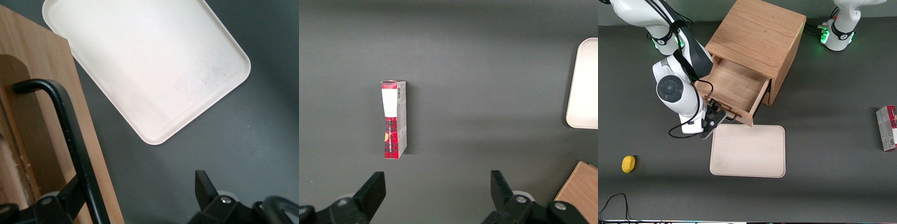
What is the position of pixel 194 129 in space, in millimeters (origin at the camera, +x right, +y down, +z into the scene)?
(92, 36, 385)

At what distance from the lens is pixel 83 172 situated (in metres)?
0.12

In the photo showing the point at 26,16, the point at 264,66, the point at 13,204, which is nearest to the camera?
the point at 13,204

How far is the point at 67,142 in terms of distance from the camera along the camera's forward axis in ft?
0.40

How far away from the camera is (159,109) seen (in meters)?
0.39

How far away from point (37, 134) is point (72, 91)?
7.9 centimetres

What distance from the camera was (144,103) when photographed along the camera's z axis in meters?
0.39

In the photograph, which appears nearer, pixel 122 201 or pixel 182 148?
pixel 182 148

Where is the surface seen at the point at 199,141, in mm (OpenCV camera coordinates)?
(104, 63, 389)

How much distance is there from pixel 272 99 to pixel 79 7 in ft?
1.43

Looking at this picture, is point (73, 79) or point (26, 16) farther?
point (26, 16)

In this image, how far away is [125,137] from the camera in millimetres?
404

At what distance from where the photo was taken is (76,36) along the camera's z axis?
1.241 feet

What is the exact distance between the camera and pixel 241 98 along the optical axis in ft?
1.20

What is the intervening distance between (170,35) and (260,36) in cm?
17.4

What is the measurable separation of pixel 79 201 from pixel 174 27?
0.34 metres

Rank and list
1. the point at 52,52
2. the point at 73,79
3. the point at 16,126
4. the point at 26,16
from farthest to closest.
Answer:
the point at 26,16 → the point at 73,79 → the point at 52,52 → the point at 16,126

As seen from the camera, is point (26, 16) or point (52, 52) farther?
point (26, 16)

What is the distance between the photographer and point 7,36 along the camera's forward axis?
0.14 metres

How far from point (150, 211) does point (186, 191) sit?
0.327ft

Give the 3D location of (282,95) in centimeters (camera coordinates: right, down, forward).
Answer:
(26.2, -3.4, 35.7)

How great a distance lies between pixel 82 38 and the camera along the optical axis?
37.7cm

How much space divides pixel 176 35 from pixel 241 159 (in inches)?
11.63
